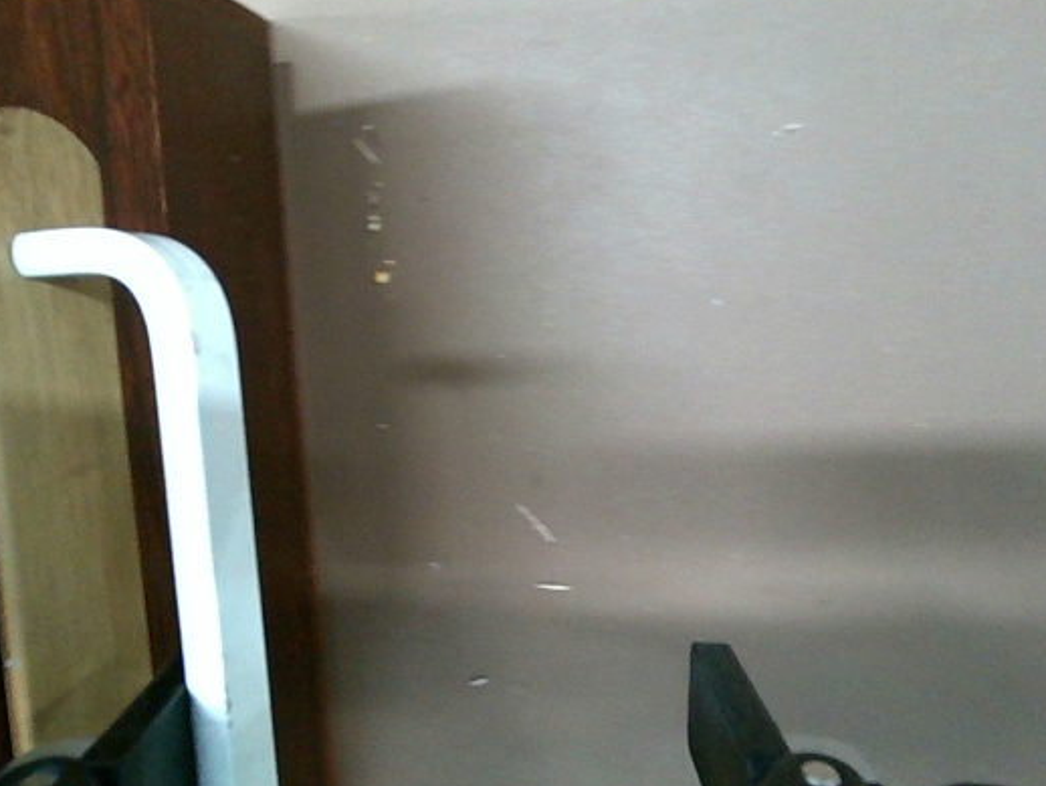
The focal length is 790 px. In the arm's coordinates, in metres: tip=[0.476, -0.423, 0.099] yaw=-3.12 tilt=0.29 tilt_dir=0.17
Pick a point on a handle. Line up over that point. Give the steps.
Handle: pixel (204, 542)
Spot straight below the gripper: (570, 509)
Gap right in the picture ~ -0.025 m
Gap up in the picture ~ 0.041 m (measured in the arm's xy plane; from this camera angle, the point appears below the landing spot)
Picture right, in the arm's axes = (cos(yaw), sin(yaw)) = (cos(-3.12), sin(-3.12)) = (-1.000, -0.022)
Picture up, in the arm's axes = (-sin(yaw), cos(yaw)) = (0.022, -1.000)
Move = gap right * picture right + gap up * picture up = -0.025 * (-1.000, -0.022) + 0.041 * (0.022, -1.000) = (0.026, -0.040) m
Target = tip + move = (0.476, -0.423) + (0.026, -0.040) = (0.502, -0.463) m
Distance to move = sqrt(0.026**2 + (-0.040)**2) = 0.048 m
Lined up already (within 0.02 m)? 0.048 >= 0.02, so no
